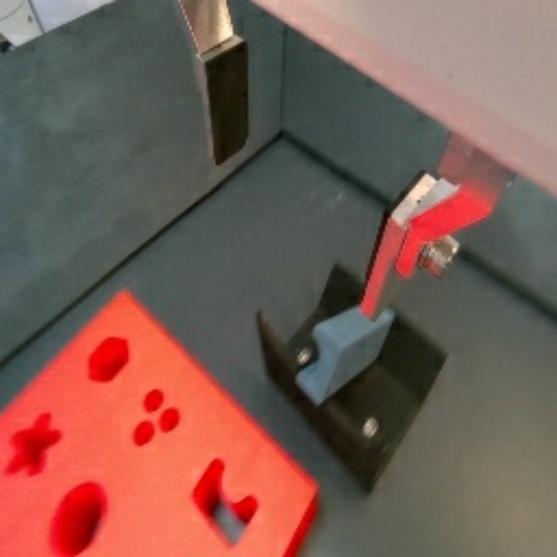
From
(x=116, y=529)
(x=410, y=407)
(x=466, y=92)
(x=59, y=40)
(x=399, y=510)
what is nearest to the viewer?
(x=466, y=92)

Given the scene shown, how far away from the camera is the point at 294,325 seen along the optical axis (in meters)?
0.35

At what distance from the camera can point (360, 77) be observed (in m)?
0.44

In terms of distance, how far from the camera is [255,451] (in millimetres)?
244

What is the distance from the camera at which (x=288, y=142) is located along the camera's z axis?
511mm

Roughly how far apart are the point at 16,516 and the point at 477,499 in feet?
1.11

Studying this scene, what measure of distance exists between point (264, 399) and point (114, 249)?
0.765 feet

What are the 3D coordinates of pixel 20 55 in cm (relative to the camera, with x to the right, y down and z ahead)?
(-27.5, -18.5, 36.9)

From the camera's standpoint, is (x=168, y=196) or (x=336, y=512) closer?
(x=336, y=512)

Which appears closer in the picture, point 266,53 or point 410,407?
point 410,407

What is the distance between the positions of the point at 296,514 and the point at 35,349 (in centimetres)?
31.8

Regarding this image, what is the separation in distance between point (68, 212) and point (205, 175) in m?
0.17

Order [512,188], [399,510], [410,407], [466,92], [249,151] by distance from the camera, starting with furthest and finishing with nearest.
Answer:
[249,151]
[512,188]
[410,407]
[399,510]
[466,92]

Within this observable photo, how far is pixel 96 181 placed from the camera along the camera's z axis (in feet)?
1.31

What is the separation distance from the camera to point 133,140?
0.42 metres

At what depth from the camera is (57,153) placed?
382mm

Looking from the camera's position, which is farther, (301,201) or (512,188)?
(301,201)

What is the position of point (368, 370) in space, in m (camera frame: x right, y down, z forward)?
(0.089, 0.062, 0.313)

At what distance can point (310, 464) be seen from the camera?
0.28m

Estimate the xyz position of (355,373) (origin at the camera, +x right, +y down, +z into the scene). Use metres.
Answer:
(0.067, 0.056, 0.274)

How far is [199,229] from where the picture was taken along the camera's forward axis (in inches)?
17.23

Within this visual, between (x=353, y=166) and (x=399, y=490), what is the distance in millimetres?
295

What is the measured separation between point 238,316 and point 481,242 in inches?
10.46
